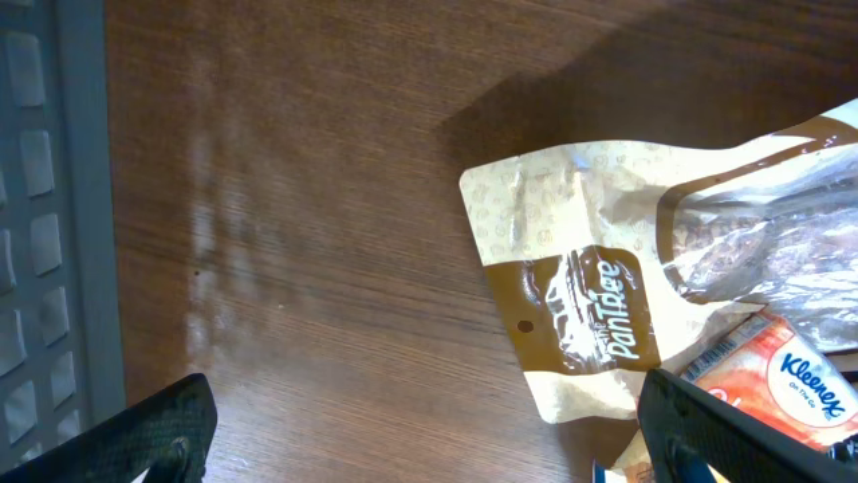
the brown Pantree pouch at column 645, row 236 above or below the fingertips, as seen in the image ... above
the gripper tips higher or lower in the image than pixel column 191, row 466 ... higher
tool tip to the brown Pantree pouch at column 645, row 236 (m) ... 0.122
